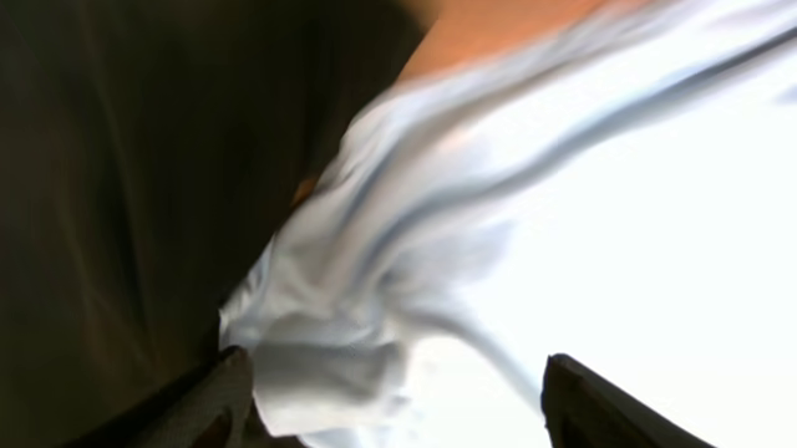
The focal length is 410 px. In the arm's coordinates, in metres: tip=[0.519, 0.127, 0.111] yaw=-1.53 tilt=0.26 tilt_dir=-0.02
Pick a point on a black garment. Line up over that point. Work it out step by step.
Black garment: pixel (181, 101)
Where the gripper would land: (395, 258)
Offset right in the picture ≈ -0.096 m
Offset up in the picture ≈ 0.070 m
Picture right, in the arm's axes = (cos(yaw), sin(yaw)) = (cos(-1.53), sin(-1.53)) = (0.041, -0.999)
Picture up, in the arm's axes = (-sin(yaw), cos(yaw)) = (0.999, 0.041)
Move = offset right · picture right + offset up · picture up = -0.096 · (0.041, -0.999) + 0.070 · (0.999, 0.041) = (0.066, 0.099) m
Target = tip + move = (0.519, 0.127) + (0.066, 0.099) = (0.585, 0.226) m
Length of the move = √(0.066² + 0.099²) = 0.119 m
Lined up already (within 0.02 m)? 0.119 ≥ 0.02, so no
